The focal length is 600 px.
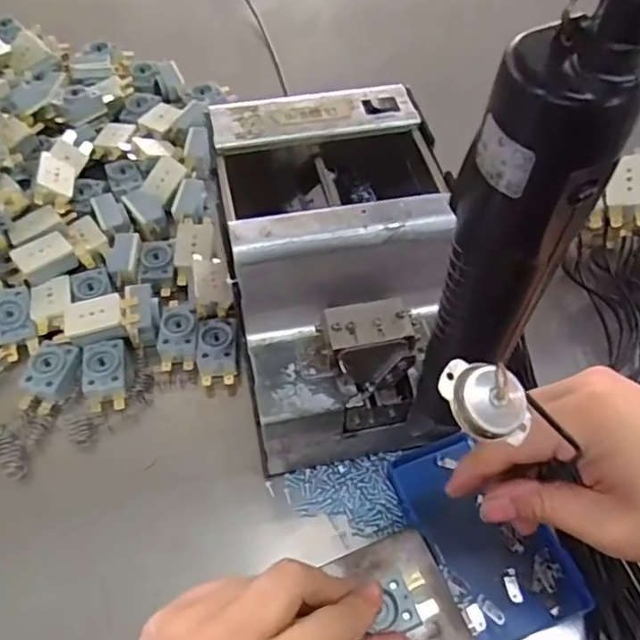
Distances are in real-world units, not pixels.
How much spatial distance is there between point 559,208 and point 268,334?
0.20m

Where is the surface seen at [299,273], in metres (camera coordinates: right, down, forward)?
(-0.011, -0.024, 0.309)

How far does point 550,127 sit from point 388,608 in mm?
238

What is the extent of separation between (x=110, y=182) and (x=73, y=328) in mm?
154

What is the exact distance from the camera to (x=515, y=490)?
277mm

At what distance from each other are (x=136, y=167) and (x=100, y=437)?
0.24 metres

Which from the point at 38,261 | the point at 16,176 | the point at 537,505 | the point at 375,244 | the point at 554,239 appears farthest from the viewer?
the point at 16,176

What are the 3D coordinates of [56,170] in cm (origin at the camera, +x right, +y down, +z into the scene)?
(-20.6, -11.7, 46.9)

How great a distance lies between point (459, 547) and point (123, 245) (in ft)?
1.03

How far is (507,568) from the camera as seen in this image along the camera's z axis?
336 mm

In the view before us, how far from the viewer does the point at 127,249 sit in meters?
0.45

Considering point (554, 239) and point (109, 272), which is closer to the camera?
point (554, 239)

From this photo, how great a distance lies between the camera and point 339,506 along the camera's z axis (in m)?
0.36

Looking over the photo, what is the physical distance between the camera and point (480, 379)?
20.5cm

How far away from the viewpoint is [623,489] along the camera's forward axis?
0.24 metres

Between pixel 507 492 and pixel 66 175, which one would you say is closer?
pixel 507 492

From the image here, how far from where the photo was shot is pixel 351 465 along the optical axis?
37.1 cm

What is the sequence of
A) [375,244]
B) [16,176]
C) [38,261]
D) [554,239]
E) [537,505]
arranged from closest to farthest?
[554,239], [537,505], [375,244], [38,261], [16,176]

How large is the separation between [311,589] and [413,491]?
0.10m

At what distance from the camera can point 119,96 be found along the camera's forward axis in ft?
1.82

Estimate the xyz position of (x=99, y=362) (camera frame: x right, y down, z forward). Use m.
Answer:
(-0.146, 0.028, 0.398)

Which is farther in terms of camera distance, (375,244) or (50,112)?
(50,112)

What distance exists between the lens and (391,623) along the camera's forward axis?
0.29 metres
